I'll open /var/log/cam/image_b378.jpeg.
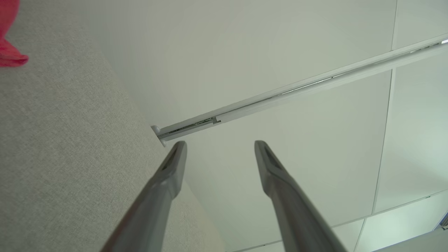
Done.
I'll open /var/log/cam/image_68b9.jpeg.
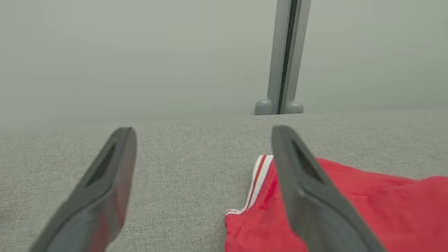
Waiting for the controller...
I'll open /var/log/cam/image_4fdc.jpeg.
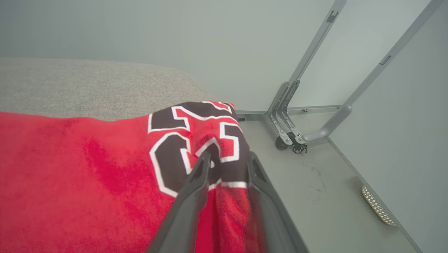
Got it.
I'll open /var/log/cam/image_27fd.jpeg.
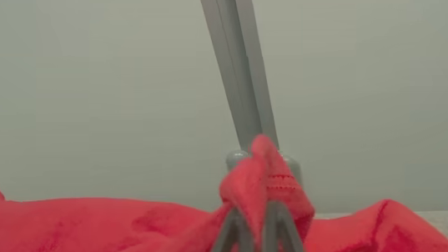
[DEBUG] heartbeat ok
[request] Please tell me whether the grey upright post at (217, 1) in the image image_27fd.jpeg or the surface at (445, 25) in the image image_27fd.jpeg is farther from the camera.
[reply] The grey upright post at (217, 1) in the image image_27fd.jpeg is the more distant one.
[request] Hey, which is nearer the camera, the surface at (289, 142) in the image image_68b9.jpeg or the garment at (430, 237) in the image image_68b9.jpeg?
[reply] the surface at (289, 142) in the image image_68b9.jpeg
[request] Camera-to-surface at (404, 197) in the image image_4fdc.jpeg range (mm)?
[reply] That's 493 millimetres.
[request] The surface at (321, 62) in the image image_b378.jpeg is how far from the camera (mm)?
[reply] Somewhere near 667 millimetres.
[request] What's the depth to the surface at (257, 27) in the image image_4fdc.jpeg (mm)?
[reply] Close to 535 millimetres.
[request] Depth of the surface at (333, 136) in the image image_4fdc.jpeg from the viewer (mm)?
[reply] Estimated at 651 millimetres.
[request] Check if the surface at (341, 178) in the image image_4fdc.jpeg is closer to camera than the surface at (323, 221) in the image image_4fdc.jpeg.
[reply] No
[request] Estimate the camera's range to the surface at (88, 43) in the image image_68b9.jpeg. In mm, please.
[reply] Its depth is about 671 millimetres.
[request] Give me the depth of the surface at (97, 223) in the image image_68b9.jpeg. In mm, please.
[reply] 73 millimetres or so.
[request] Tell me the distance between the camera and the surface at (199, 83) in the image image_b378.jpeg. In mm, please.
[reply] It's roughly 666 millimetres from the lens.
